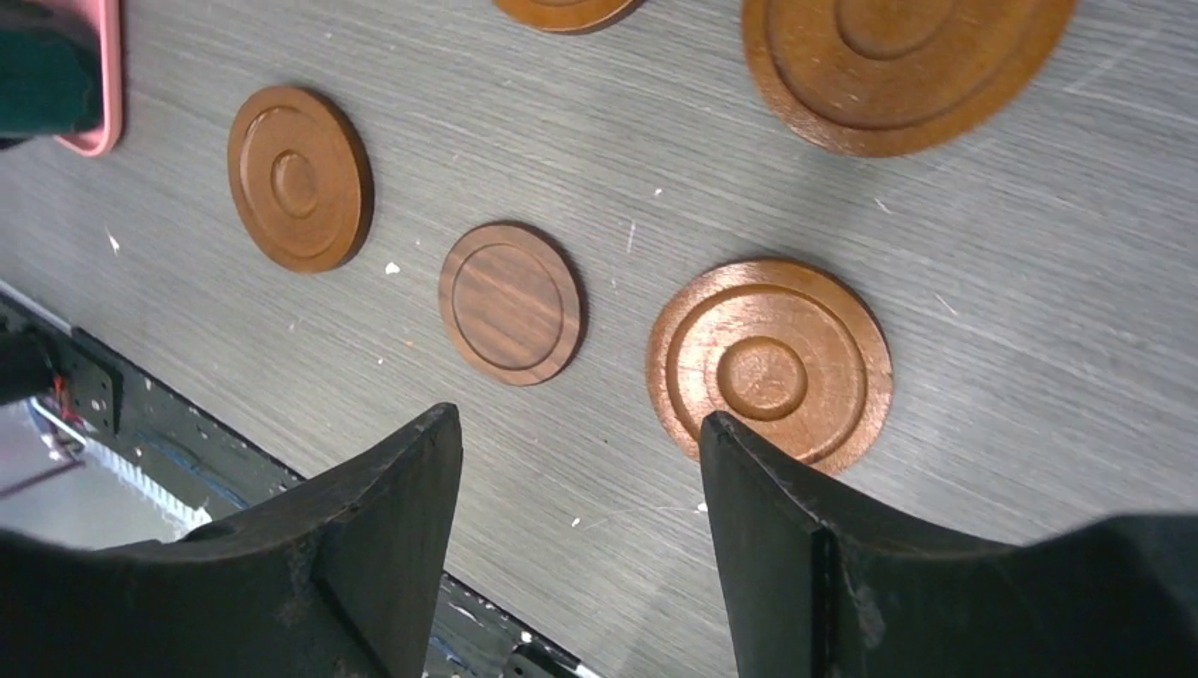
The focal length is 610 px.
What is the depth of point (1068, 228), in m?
0.22
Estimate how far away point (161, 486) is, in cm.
54.1
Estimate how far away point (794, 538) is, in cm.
8.2
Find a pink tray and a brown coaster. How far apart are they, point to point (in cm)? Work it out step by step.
Pink tray: at (93, 141), depth ≈ 43.1 cm
Brown coaster: at (301, 184), depth ≈ 36.6 cm
Gap across the image ≈ 18.7 cm
Depth gap = 43.1 - 36.6 = 6.5 cm
Straight-line distance = √(gap across the image² + depth gap²) = √(18.7² + 6.5²) = 19.8 cm
